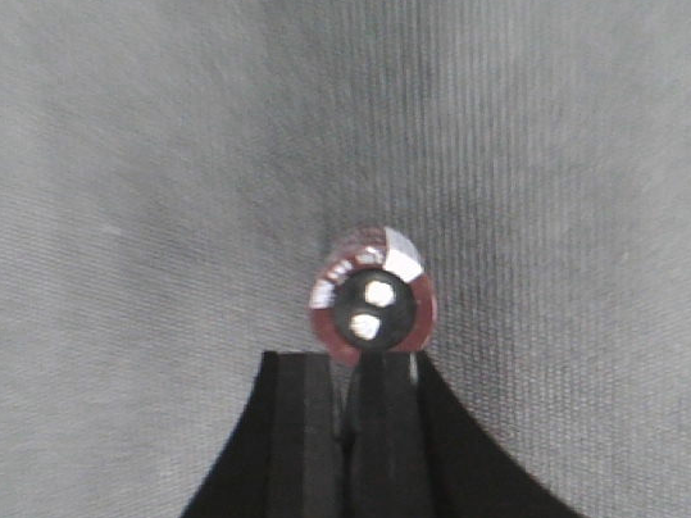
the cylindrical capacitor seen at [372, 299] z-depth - 148 mm
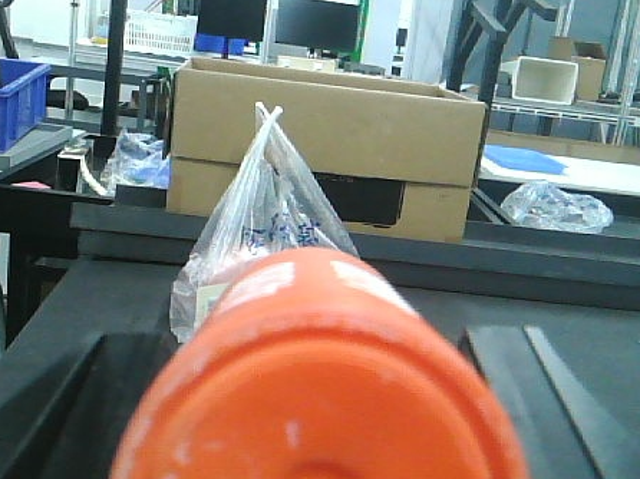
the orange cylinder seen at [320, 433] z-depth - 78 mm
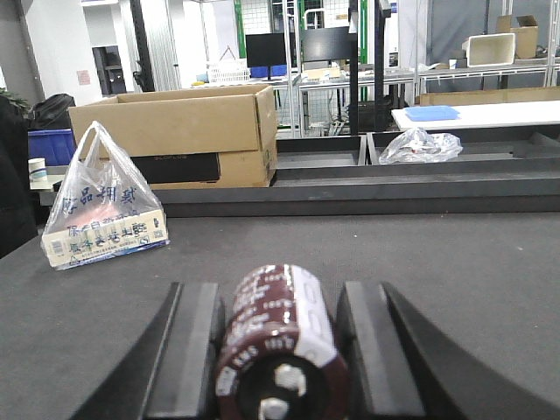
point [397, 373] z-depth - 83 mm
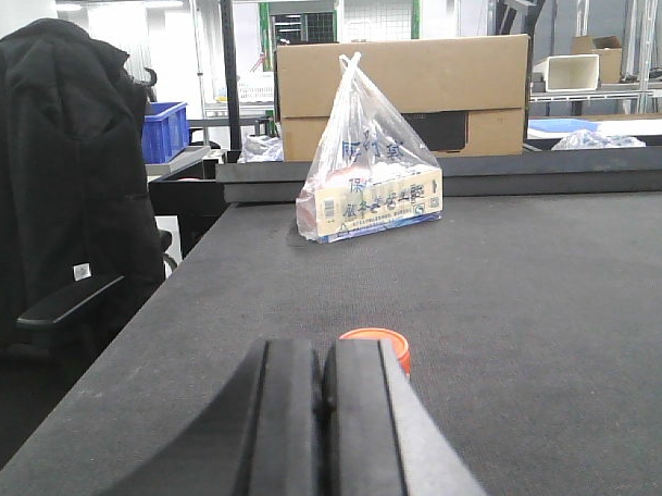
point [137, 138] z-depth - 1076 mm
